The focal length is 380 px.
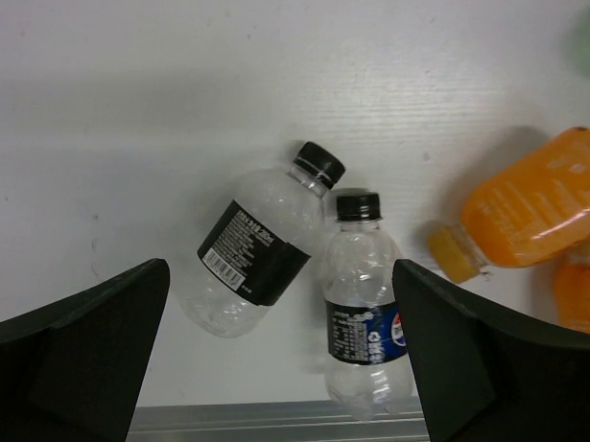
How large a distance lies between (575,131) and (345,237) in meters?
0.148

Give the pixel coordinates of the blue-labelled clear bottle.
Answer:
[364, 316]

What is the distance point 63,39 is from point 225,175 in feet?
0.426

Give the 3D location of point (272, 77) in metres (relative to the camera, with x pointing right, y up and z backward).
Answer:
(-0.014, 0.093, -0.244)

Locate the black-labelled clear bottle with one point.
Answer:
[248,268]

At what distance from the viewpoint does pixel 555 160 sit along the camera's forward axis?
0.215 metres

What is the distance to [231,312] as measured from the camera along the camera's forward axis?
223mm

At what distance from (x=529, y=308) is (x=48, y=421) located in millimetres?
331

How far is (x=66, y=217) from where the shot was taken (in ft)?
0.870

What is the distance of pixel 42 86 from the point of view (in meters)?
0.240

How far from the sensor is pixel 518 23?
0.240 m

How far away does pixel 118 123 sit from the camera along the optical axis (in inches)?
9.77

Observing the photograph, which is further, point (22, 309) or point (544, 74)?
point (22, 309)

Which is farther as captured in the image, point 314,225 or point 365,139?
point 365,139

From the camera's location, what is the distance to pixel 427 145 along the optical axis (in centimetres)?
26.0

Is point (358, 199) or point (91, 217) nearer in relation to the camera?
point (358, 199)

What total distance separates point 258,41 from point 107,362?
0.677 ft

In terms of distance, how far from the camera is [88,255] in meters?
0.274

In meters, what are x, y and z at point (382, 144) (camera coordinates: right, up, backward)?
(0.060, 0.053, -0.259)
